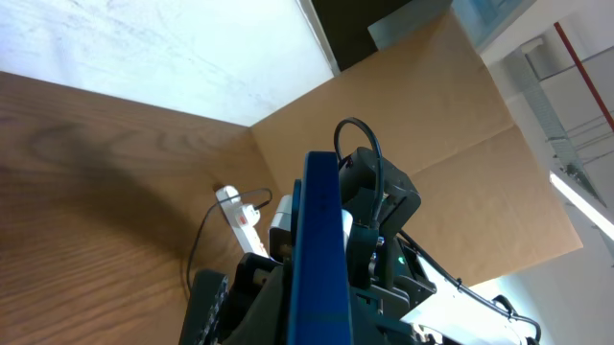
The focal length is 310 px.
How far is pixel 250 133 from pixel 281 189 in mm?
233

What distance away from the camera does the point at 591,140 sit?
258.3cm

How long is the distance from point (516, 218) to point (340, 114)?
0.64m

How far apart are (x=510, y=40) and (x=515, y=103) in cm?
96.0

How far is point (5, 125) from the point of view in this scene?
0.35m

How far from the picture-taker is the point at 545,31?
258.6cm

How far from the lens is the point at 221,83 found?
0.70 metres

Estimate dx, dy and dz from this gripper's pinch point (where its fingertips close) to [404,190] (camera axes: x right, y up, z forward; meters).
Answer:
(0.077, 0.020, 0.156)

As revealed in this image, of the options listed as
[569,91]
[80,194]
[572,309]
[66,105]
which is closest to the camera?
[80,194]

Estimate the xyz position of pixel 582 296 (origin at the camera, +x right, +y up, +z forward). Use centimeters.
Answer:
(241.6, -109.7, 273.0)

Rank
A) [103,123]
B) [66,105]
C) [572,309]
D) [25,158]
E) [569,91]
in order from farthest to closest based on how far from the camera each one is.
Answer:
[572,309], [569,91], [103,123], [66,105], [25,158]

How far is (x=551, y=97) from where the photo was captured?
2732 millimetres

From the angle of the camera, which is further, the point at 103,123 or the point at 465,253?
the point at 465,253

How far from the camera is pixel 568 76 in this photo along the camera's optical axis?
8.370ft

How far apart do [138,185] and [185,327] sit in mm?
399

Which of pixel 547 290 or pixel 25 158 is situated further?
pixel 547 290

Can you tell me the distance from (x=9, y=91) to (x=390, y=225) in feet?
1.55

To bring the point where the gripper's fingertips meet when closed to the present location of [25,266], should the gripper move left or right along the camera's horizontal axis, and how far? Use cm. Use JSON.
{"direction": "left", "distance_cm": 28.2}

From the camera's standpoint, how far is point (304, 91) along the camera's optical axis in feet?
3.45

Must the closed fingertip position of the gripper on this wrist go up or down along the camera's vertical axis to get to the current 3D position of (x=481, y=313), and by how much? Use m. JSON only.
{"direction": "down", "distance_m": 0.121}

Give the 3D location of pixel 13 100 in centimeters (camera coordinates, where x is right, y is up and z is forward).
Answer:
(-36.0, 8.8, 37.6)

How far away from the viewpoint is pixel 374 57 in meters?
1.01

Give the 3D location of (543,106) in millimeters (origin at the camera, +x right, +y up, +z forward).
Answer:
(2146, 605, 2831)

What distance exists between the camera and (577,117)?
2.61 metres

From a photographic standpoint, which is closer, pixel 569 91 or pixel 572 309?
pixel 569 91

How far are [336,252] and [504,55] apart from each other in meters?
3.37

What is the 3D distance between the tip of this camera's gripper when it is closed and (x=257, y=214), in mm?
639
